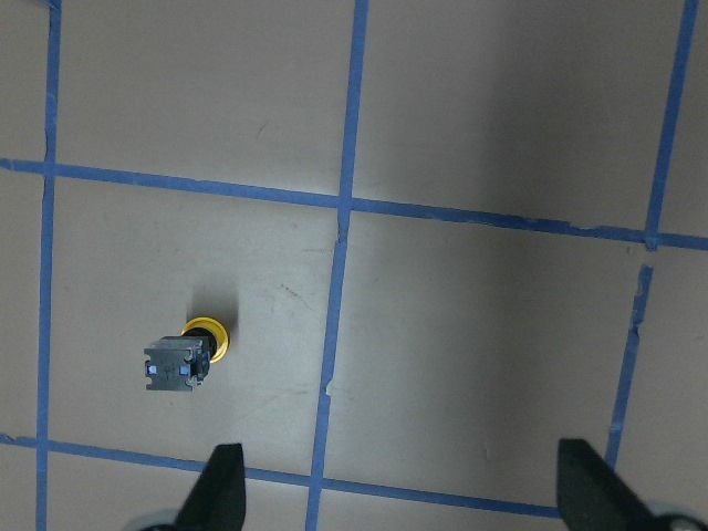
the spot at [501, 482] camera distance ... 436 mm
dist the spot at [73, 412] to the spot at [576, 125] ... 475 mm
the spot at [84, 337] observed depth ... 431 mm
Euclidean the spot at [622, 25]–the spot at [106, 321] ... 467 mm
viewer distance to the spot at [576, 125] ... 392 mm
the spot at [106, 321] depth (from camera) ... 428 mm
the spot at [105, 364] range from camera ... 433 mm
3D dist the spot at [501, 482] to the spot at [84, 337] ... 373 mm
